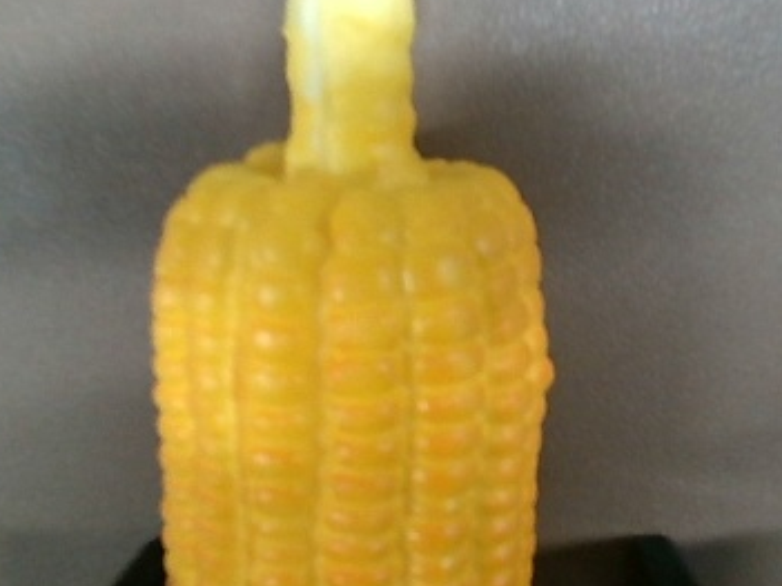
the cob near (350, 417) up/down from approach axis (gripper frame) (millimeters; use signs: + is down): -46
